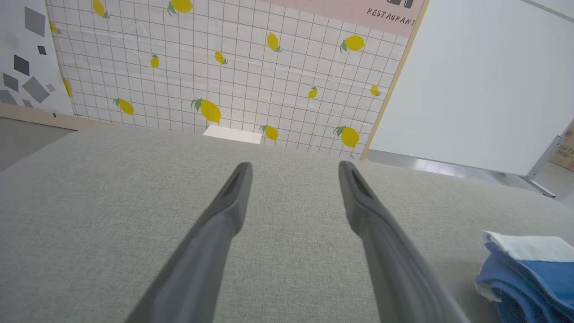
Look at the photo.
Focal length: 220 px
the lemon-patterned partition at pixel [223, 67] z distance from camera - 79 centimetres
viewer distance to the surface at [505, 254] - 19 centimetres
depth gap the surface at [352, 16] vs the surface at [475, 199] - 33 centimetres
